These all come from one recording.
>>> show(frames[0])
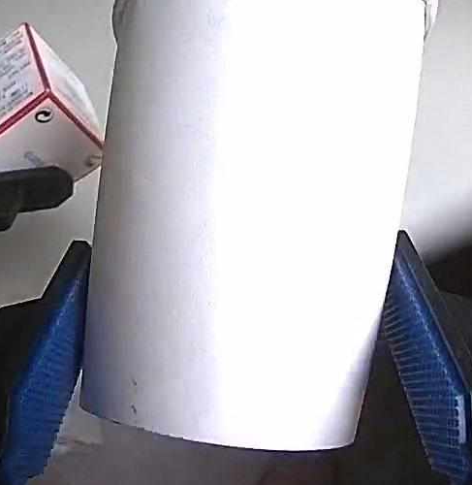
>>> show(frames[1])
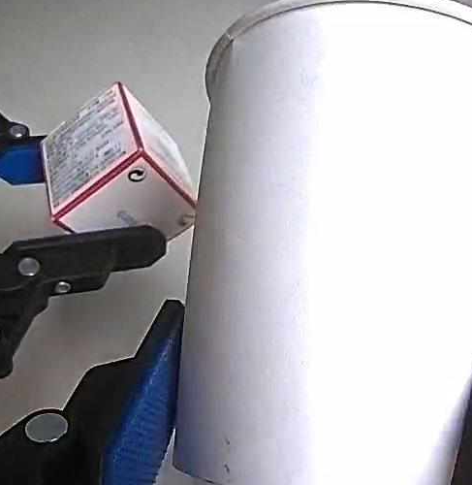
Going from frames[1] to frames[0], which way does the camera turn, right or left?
right
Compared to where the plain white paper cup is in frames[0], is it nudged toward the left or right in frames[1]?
right
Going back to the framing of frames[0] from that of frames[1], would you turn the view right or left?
right
